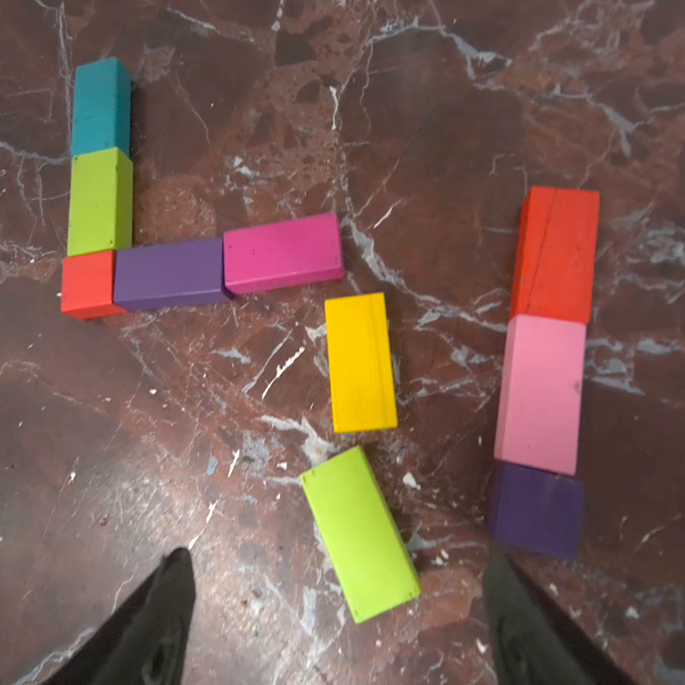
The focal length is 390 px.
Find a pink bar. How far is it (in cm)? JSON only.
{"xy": [289, 253], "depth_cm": 19.4}
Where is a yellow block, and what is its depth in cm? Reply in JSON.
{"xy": [361, 372], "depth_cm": 17.8}
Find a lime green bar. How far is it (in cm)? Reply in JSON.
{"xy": [365, 546], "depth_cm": 16.3}
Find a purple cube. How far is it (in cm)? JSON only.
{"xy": [171, 274], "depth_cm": 20.1}
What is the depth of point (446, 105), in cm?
21.3
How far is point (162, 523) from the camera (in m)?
0.192
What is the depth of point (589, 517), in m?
0.166
